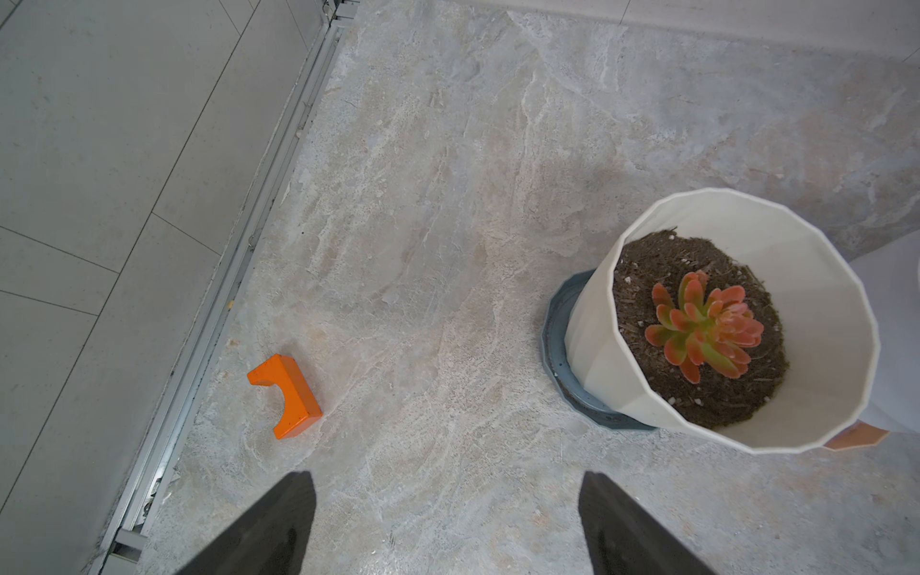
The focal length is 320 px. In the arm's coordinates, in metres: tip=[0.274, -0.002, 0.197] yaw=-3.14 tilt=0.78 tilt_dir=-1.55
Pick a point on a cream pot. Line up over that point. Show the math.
Cream pot: pixel (597, 349)
Going straight down, the gripper lands at: (451, 436)
Gap right in the image ≈ 0.090 m
Gap up in the image ≈ 0.053 m
Image right, in the arm's axes = (cos(yaw), sin(yaw)) = (cos(-3.14), sin(-3.14)) = (-1.000, -0.002)
Image up, in the arm's axes = (-sin(yaw), cos(yaw)) = (0.002, -1.000)
Move = gap right × image right + gap up × image up = 0.090 × (-1.000, -0.002) + 0.053 × (0.002, -1.000) = (-0.090, -0.053) m
Goal = tip + move = (0.274, -0.002) + (-0.090, -0.053) = (0.184, -0.055) m
Length of the move = √((-0.090)² + (-0.053)²) = 0.104 m
Lined up before moving (within 0.02 m)? 0.104 ≥ 0.02, so no
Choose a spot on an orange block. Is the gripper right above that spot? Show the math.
Orange block: pixel (286, 393)
Going straight down, the gripper lands at: (451, 436)
Gap right in the image ≈ -0.135 m
Gap up in the image ≈ 0.032 m
Image right, in the arm's axes = (cos(yaw), sin(yaw)) = (cos(-3.14), sin(-3.14)) = (-1.000, -0.002)
Image up, in the arm's axes = (-sin(yaw), cos(yaw)) = (0.002, -1.000)
Move = gap right × image right + gap up × image up = -0.135 × (-1.000, -0.002) + 0.032 × (0.002, -1.000) = (0.135, -0.032) m
Goal = tip + move = (0.274, -0.002) + (0.135, -0.032) = (0.409, -0.034) m
Length of the move = √(0.135² + (-0.032)²) = 0.139 m
Lined up (within 0.02 m)? 0.139 ≥ 0.02, so no
